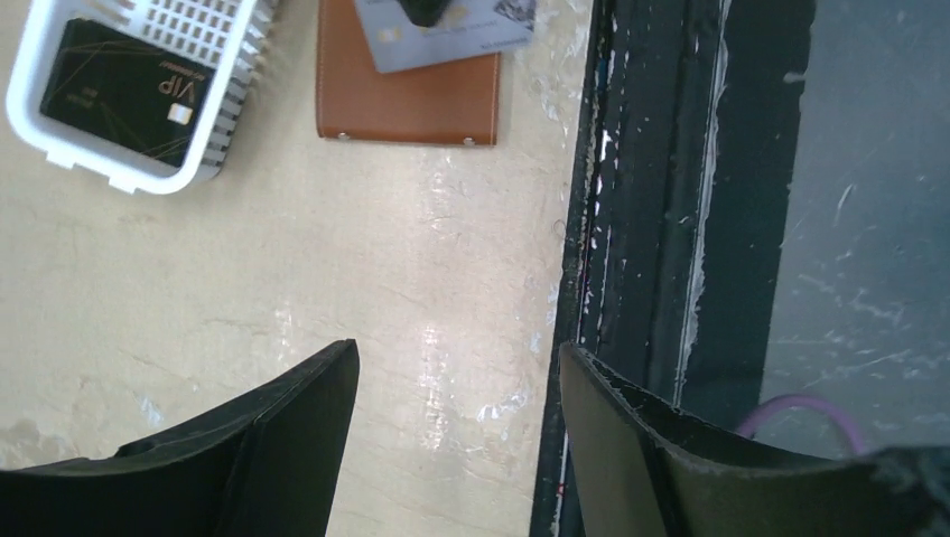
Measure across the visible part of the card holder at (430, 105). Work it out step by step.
True span: about 10.2 cm
Edges: (317, 68), (498, 77)
Span in the image = sqrt((498 - 317)^2 + (77 - 68)^2) = 181 px
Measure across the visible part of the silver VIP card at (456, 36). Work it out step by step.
True span: about 8.5 cm
Edges: (366, 36), (531, 36)
Span in the image = 531 - 366 = 165 px
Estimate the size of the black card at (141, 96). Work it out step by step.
True span: about 8.4 cm
Edges: (55, 62), (198, 119)
Span in the image = sqrt((198 - 55)^2 + (119 - 62)^2) = 154 px
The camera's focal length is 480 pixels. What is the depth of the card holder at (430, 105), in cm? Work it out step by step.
Distance = focal length * true span / span in the image = 480 * 10.2 / 181 = 27.0 cm
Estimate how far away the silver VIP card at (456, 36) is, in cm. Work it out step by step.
Distance = focal length * true span / span in the image = 480 * 8.5 / 165 = 24.7 cm
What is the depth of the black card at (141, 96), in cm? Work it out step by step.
Distance = focal length * true span / span in the image = 480 * 8.4 / 154 = 26.2 cm
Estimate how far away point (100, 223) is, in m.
0.295
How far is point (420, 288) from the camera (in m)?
0.294
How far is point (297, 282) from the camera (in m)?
0.295
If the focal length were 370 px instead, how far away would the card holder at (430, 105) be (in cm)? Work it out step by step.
Distance = focal length * true span / span in the image = 370 * 10.2 / 181 = 20.9 cm
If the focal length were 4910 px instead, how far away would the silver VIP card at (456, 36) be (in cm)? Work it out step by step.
Distance = focal length * true span / span in the image = 4910 * 8.5 / 165 = 252.9 cm
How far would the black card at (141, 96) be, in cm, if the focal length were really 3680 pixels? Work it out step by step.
Distance = focal length * true span / span in the image = 3680 * 8.4 / 154 = 200.7 cm
